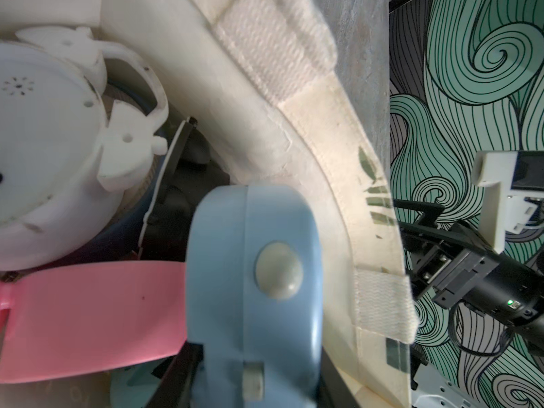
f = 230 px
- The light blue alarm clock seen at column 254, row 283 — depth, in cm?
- 7.0 cm or so.
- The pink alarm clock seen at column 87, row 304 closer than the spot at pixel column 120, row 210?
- Yes
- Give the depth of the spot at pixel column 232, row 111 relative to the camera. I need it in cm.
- Roughly 11.9 cm.
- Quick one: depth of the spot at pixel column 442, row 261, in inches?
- 8.6 in.
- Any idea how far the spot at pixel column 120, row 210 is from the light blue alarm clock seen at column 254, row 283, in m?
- It comes to 0.085 m.
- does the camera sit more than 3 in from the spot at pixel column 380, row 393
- Yes
